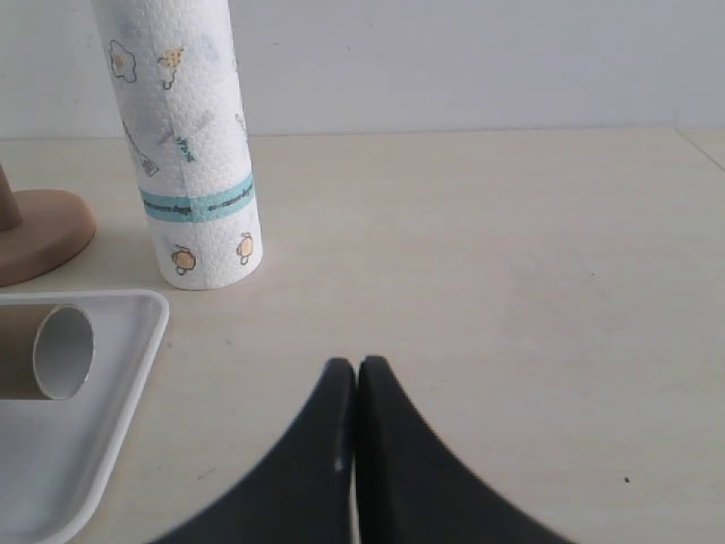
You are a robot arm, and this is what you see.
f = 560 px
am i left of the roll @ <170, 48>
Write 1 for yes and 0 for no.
0
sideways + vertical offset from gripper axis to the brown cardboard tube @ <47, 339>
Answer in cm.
left 16.1, down 7.4
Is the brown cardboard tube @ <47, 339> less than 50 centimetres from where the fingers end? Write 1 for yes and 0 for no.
1
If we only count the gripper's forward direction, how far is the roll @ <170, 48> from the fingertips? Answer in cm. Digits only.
25.4
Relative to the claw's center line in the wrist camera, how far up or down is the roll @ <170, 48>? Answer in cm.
up 6.7
